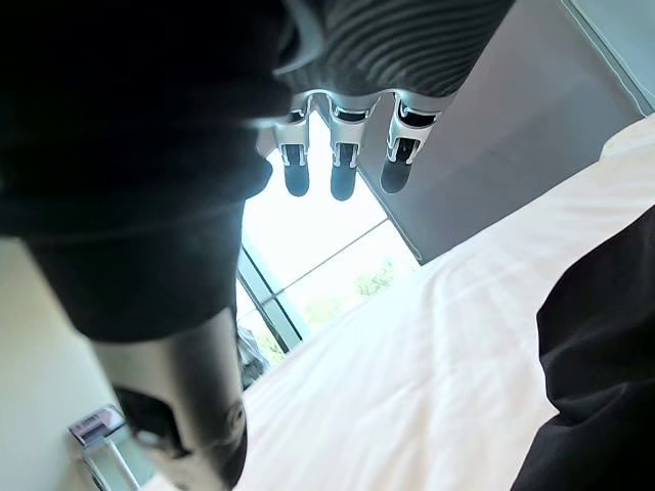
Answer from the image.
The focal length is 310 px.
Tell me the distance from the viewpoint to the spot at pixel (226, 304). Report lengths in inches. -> 3 inches
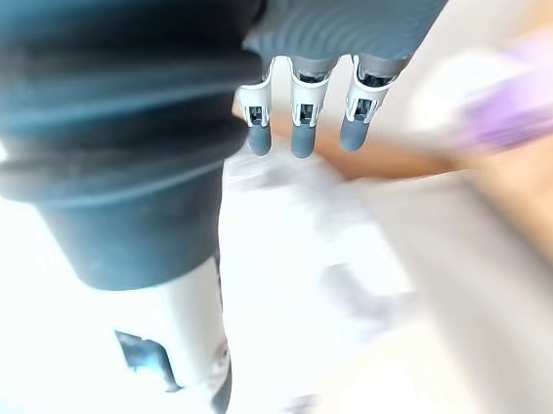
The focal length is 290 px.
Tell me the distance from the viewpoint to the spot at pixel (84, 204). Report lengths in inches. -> 2 inches
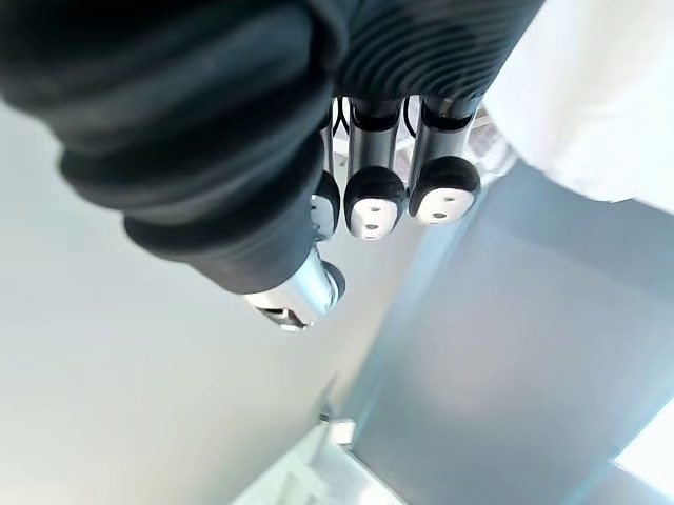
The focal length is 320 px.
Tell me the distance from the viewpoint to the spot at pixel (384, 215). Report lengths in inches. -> 5 inches
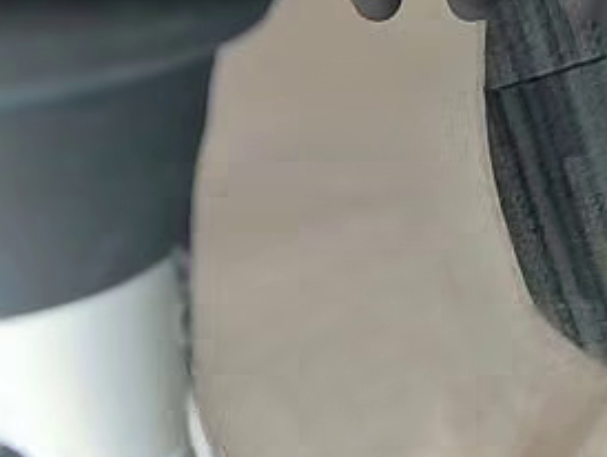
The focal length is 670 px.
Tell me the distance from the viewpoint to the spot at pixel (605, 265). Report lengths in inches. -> 25 inches
